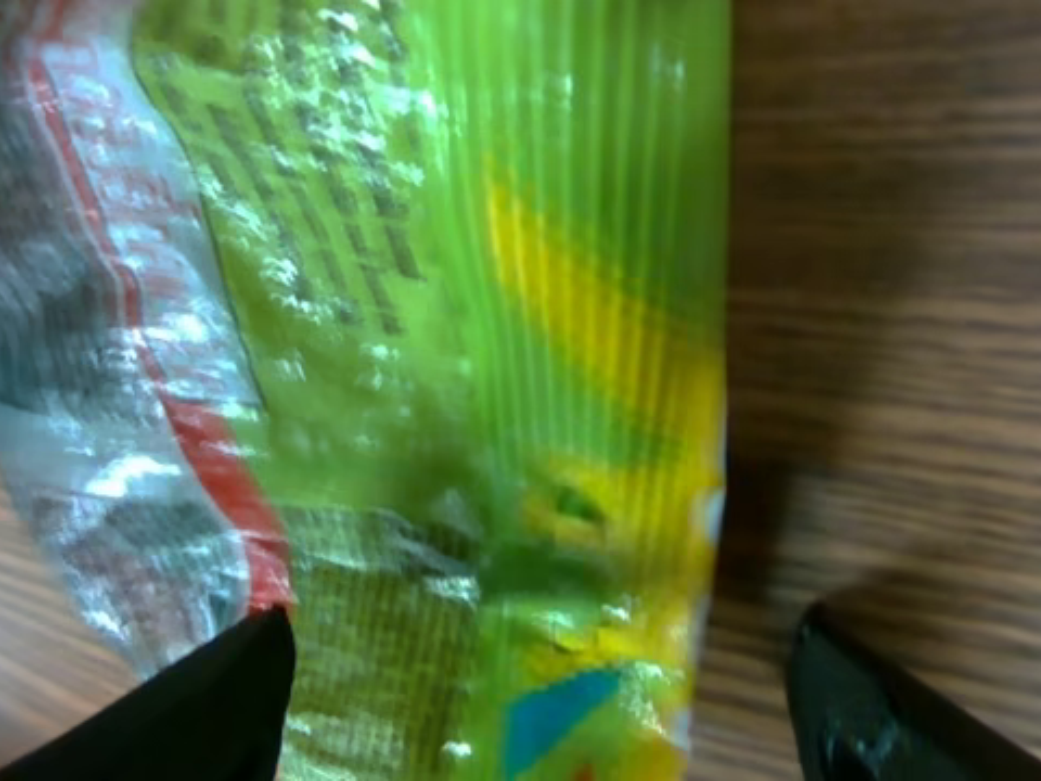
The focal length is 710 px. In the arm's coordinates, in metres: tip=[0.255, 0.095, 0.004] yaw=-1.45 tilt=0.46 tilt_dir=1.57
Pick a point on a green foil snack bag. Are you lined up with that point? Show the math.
Green foil snack bag: pixel (315, 241)
Where the gripper would land: (549, 633)
Gap right in the image ≈ -0.035 m
Gap up in the image ≈ 0.051 m
Image right, in the arm's axes = (cos(yaw), sin(yaw)) = (cos(-1.45), sin(-1.45)) = (0.121, -0.993)
Image up, in the arm's axes = (-sin(yaw), cos(yaw)) = (0.993, 0.121)
Move = gap right × image right + gap up × image up = -0.035 × (0.121, -0.993) + 0.051 × (0.993, 0.121) = (0.046, 0.041) m
Goal = tip + move = (0.255, 0.095) + (0.046, 0.041) = (0.301, 0.136) m
Distance to move = √(0.046² + 0.041²) = 0.062 m
Lined up (within 0.02 m)? 0.062 ≥ 0.02, so no
